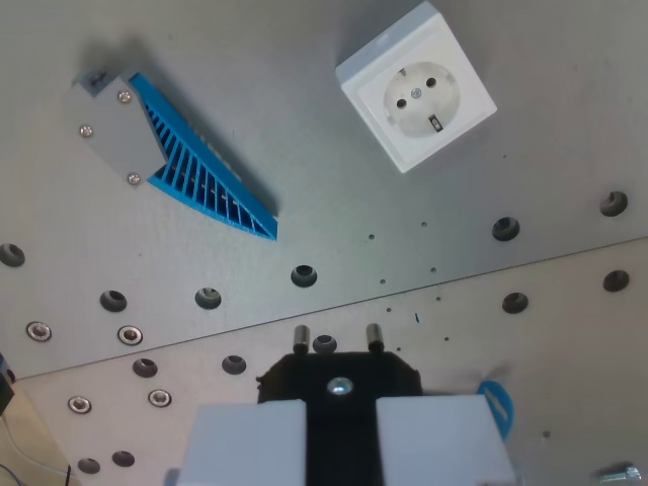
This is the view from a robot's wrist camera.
What distance separates the spot at pixel (129,420) from the camera? In meters, please. Answer: 0.483
What's the distance between the spot at pixel (60,179) and the table at (304,123)? In meters, please. Answer: 0.158
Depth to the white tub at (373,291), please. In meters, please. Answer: not found
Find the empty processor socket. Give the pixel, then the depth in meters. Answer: can't see any empty processor socket
